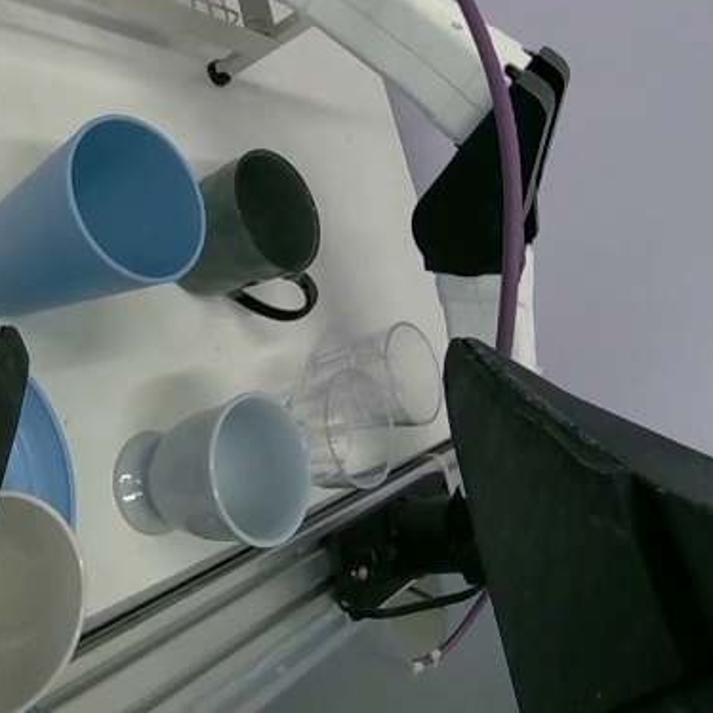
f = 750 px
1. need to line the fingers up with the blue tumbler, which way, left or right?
left
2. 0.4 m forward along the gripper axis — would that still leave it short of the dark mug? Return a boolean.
false
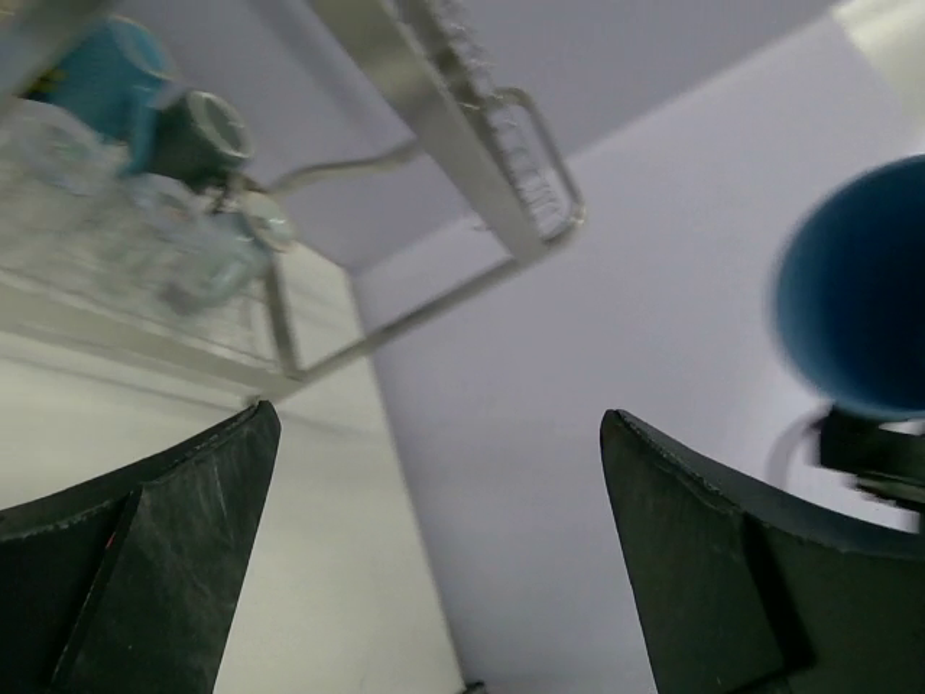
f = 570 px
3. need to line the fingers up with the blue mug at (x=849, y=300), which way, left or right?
right
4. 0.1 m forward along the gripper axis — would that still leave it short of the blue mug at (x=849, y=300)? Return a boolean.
false
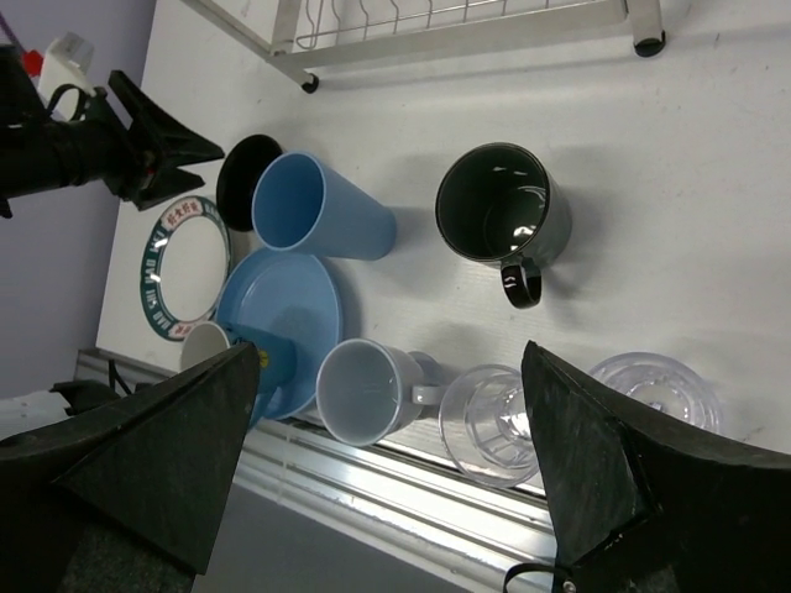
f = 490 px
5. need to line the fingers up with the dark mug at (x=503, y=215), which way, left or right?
right
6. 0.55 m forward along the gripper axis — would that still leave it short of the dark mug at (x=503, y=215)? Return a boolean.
false
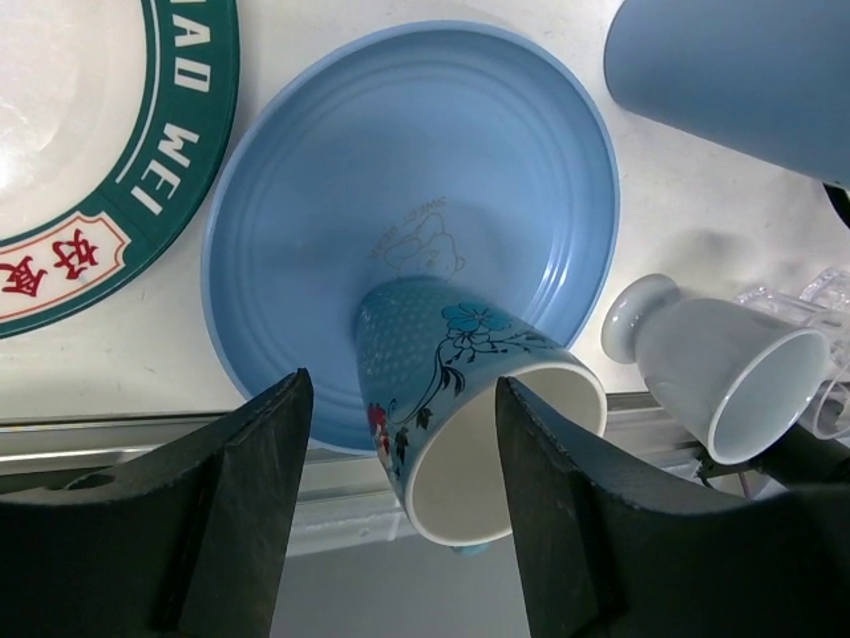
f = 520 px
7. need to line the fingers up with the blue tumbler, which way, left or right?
right
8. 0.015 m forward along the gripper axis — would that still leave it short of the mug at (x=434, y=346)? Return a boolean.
true
